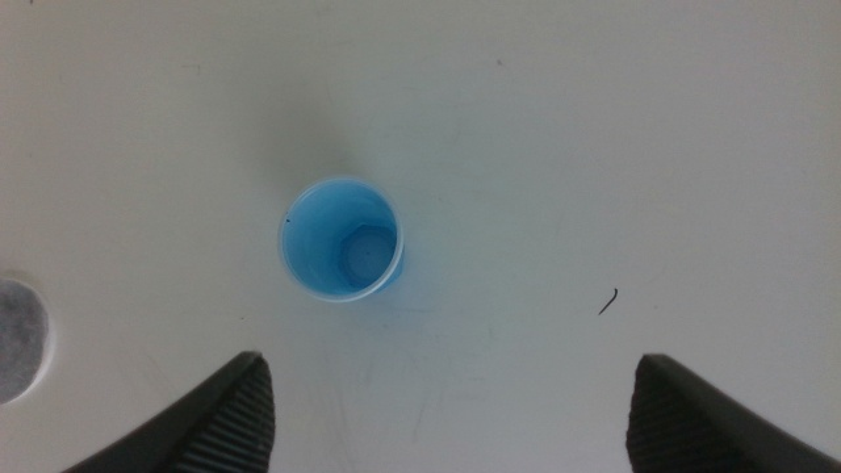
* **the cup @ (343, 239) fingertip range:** 29.7 centimeters.
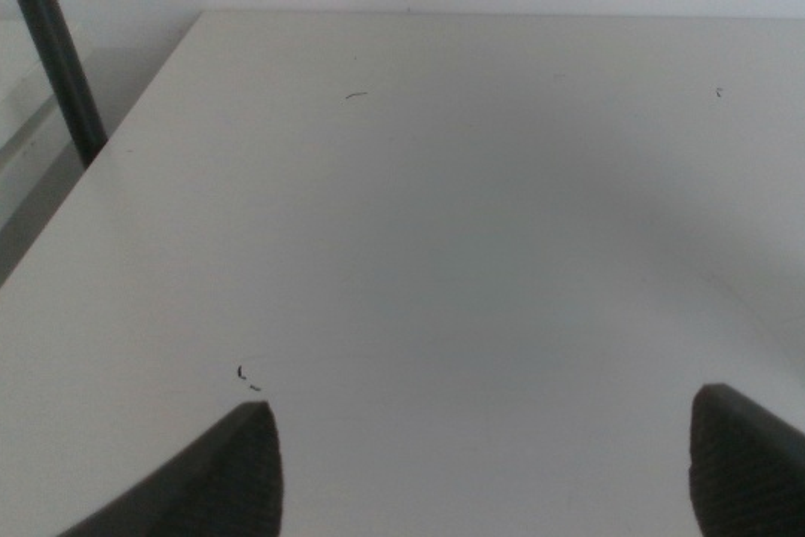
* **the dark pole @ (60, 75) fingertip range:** 37.3 centimeters.
